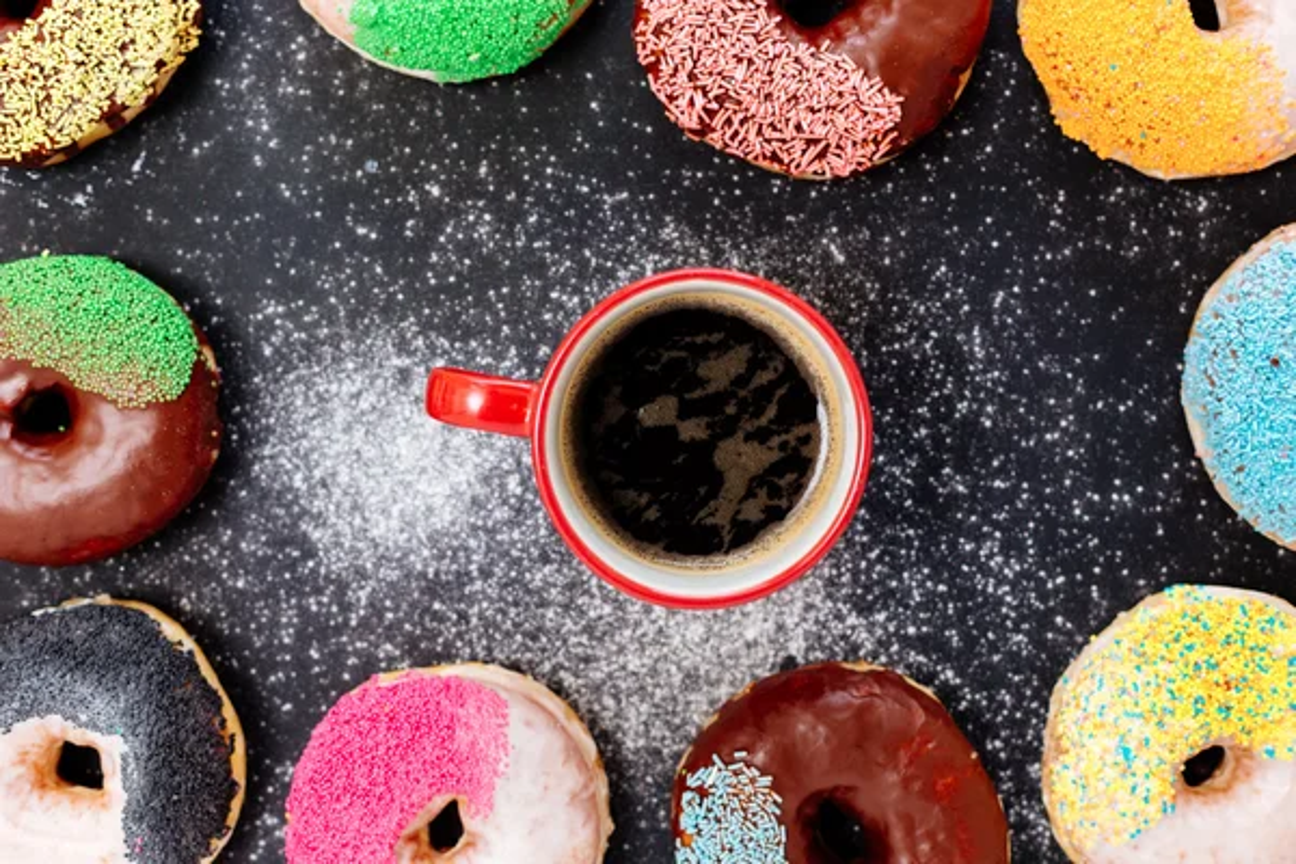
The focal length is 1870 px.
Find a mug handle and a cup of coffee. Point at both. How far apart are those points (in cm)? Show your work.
Mug handle: at (482, 402), depth ≈ 46.1 cm
Cup of coffee: at (687, 435), depth ≈ 49.0 cm
Offset in the image plane ≈ 5.2 cm
Depth offset = 49.0 - 46.1 = 2.9 cm
Straight-line distance = √(offset in the image plane² + depth offset²) = √(5.2² + 2.9²) = 6.0 cm
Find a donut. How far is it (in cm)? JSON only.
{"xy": [837, 776], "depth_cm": 52.2}
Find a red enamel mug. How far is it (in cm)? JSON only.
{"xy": [562, 487], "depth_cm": 47.4}
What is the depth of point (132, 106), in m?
0.539
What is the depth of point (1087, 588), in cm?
55.1
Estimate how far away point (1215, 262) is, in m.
0.551
